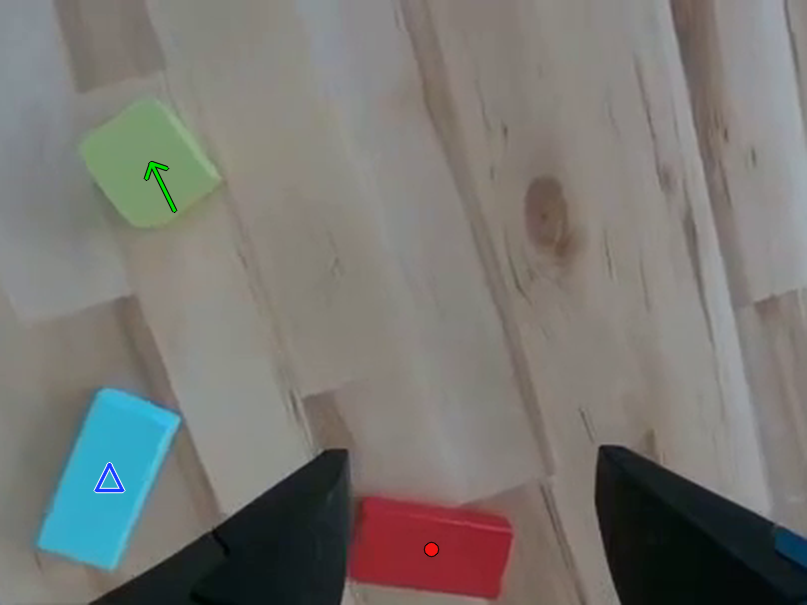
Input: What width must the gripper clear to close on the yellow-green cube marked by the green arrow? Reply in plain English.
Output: Width-wise, the yellow-green cube marked by the green arrow comes in at 3.3 cm.
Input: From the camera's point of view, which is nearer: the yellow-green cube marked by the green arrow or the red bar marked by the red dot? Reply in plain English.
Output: Of the yellow-green cube marked by the green arrow and the red bar marked by the red dot, the one in front from the camera's view is the yellow-green cube.
